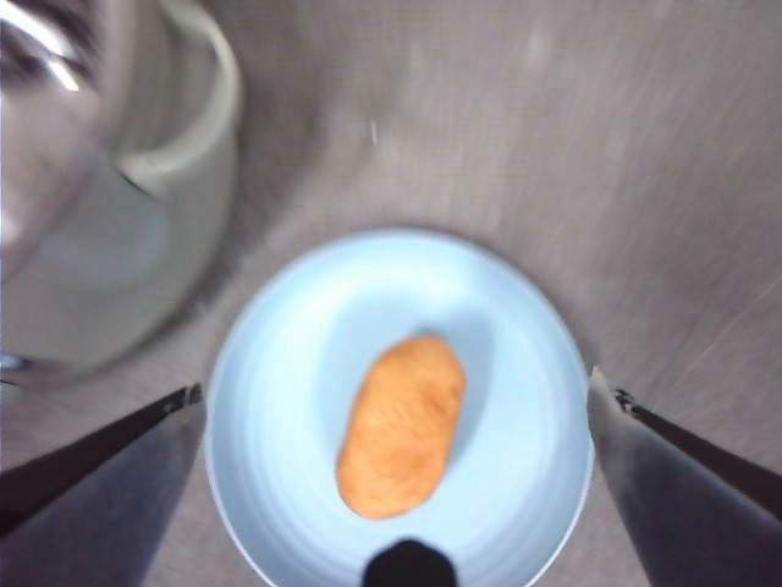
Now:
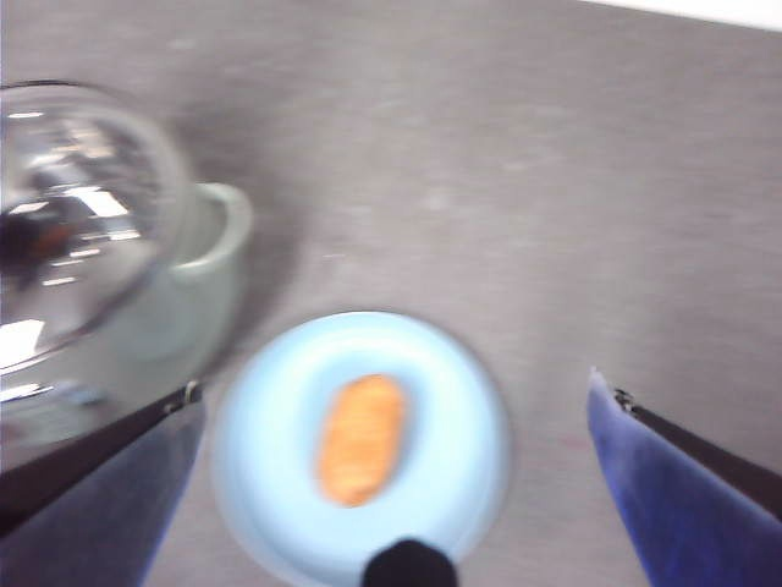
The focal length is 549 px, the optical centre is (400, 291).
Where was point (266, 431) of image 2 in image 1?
[275, 390]
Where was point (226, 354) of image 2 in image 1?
[222, 274]
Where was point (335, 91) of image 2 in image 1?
out of view
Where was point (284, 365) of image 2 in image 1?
[300, 302]
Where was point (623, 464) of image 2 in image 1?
on the gripper
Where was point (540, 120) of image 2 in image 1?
out of view
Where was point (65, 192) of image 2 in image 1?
out of view
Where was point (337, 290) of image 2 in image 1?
[378, 192]
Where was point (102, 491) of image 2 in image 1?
on the gripper
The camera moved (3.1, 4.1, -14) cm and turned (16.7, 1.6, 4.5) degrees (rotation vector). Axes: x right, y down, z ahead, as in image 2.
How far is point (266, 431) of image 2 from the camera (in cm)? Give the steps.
Match in image 1: (275, 390)
Lens distortion: small
With the camera's turn undone = (275, 390) rotated by (-16.7, -1.6, -4.5) degrees = (260, 583)
Parallax in y = 583 − 431 = 152 px
Pixels from centre = 583 − 291 = 292 px
Depth = (focal length × move down − pixels from centre × move ahead) / parallax = (549 × 4.1 − 292 × (-14)) / 152 = (2250.9 − (-4088)) / 152 = 6338.9 / 152 = 41.7 cm
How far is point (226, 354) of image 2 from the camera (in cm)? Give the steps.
Match in image 1: (222, 274)
Lens distortion: small
With the camera's turn undone = (222, 274) rotated by (-16.7, -1.6, -4.5) degrees = (203, 454)
Parallax in y = 454 − 354 = 100 px
Pixels from centre = 454 − 291 = 163 px
Depth = (focal length × move down − pixels from centre × move ahead) / parallax = (549 × 4.1 − 163 × (-14)) / 100 = (2250.9 − (-2282)) / 100 = 4532.9 / 100 = 45.3 cm
